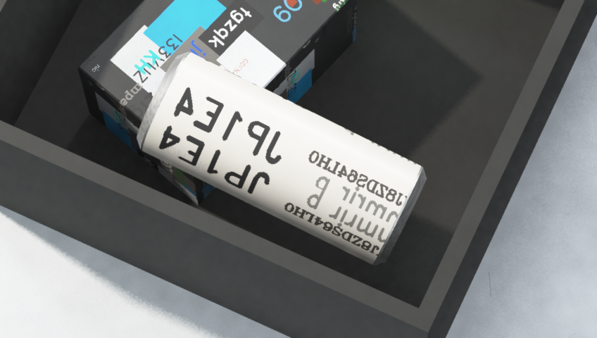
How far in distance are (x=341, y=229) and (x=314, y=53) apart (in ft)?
0.401

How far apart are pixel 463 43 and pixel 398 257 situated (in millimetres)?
124

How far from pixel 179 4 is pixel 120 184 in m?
0.126

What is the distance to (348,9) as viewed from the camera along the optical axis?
122.3cm

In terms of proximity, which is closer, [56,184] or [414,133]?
[56,184]

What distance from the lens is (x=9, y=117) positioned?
1.245 metres

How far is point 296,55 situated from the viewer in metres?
1.202

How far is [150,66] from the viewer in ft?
3.934

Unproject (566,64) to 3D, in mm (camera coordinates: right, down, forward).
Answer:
(136, -53, 1220)

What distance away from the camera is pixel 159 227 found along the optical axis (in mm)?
1146

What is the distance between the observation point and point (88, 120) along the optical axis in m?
1.260

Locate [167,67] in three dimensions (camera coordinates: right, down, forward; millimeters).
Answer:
(-65, -50, 1199)

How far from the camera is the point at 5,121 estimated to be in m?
1.241

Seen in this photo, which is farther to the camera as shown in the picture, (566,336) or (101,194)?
(566,336)

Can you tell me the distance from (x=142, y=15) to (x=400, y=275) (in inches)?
7.37

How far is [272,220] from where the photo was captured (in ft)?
4.072
